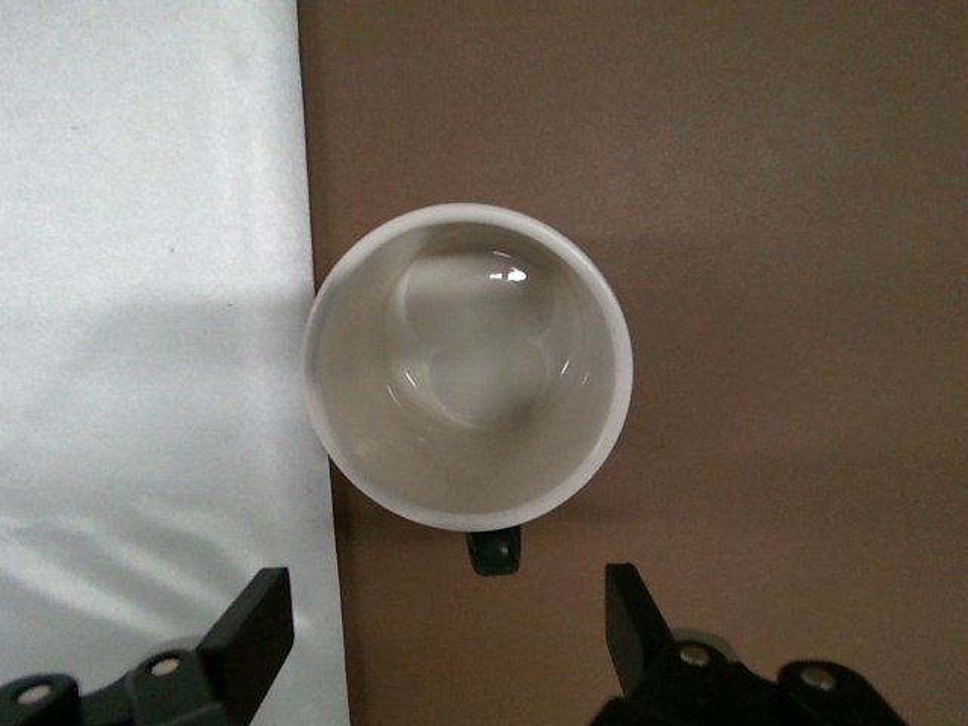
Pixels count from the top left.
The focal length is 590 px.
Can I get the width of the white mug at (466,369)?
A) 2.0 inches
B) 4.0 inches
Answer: B
